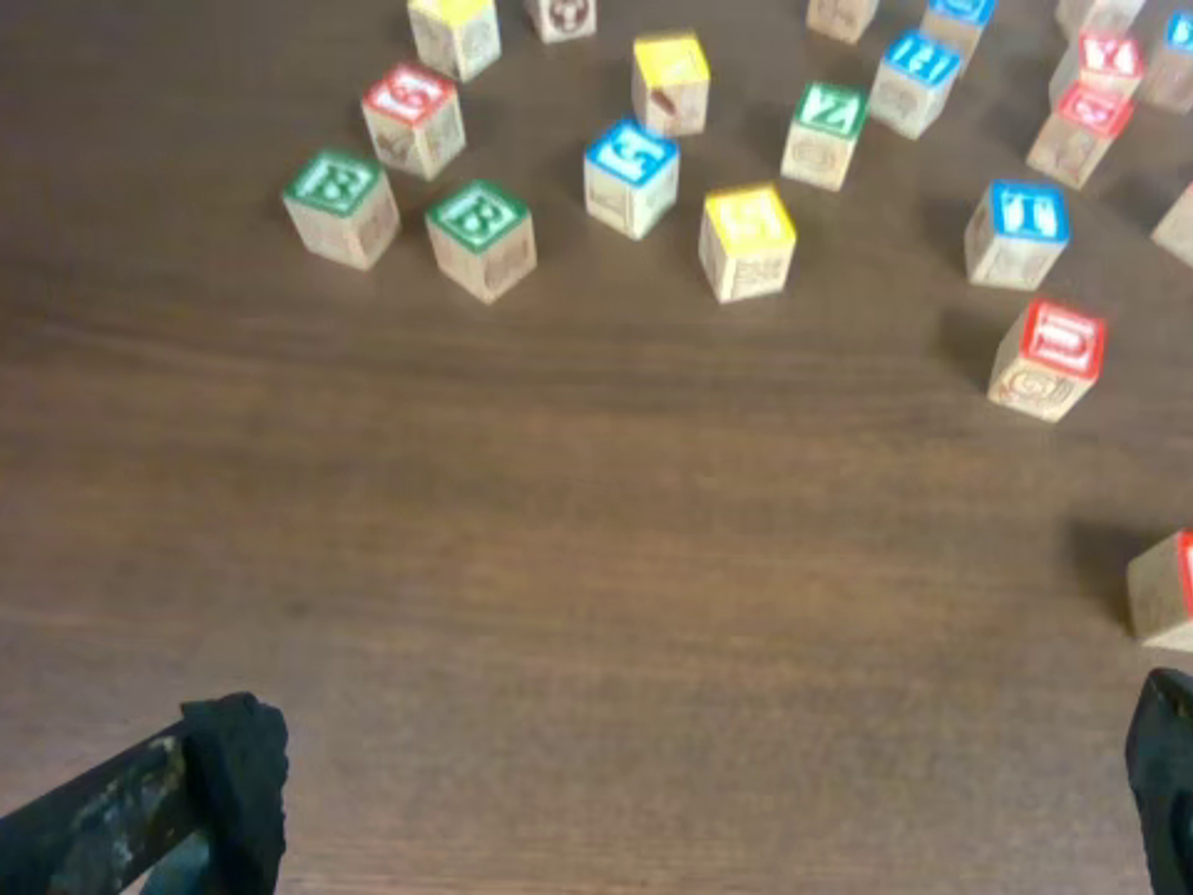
Along the camera's viewing axis, the green-edged cube at (478, 222) is 316 mm out.
The true width of the green-edged cube at (478, 222) is 41 mm.
